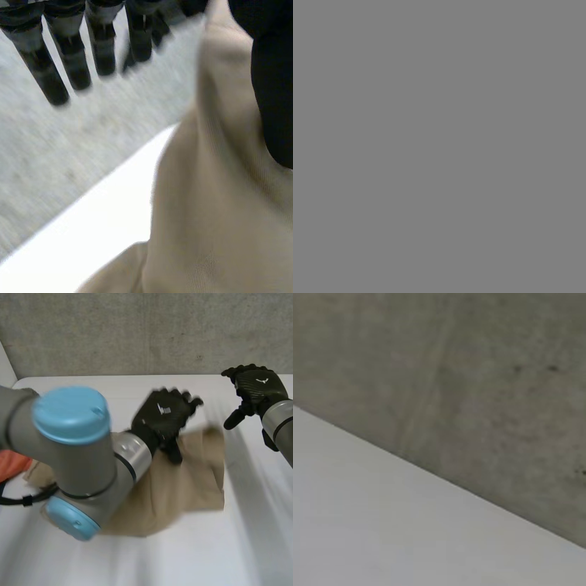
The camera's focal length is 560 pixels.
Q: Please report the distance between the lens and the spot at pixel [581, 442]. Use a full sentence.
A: The spot at pixel [581, 442] is at a depth of 60.1 cm.
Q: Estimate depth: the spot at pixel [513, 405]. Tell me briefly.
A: The spot at pixel [513, 405] sits 62.7 cm from the camera.
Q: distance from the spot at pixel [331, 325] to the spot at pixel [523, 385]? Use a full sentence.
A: From the spot at pixel [331, 325] to the spot at pixel [523, 385] it is 25.5 cm.
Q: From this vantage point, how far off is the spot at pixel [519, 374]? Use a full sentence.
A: From where the picture was taken, the spot at pixel [519, 374] is about 62.0 cm away.
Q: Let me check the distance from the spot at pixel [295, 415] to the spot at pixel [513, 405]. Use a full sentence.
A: Taking depth into account, the spot at pixel [295, 415] and the spot at pixel [513, 405] are 26.2 cm apart.
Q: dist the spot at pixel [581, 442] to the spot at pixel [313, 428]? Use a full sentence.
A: A straight line from the spot at pixel [581, 442] to the spot at pixel [313, 428] would be 30.9 cm long.
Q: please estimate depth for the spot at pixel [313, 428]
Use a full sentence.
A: Seen from the camera, the spot at pixel [313, 428] lies at a depth of 66.7 cm.
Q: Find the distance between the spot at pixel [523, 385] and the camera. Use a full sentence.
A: From where the picture was taken, the spot at pixel [523, 385] is about 61.9 cm away.
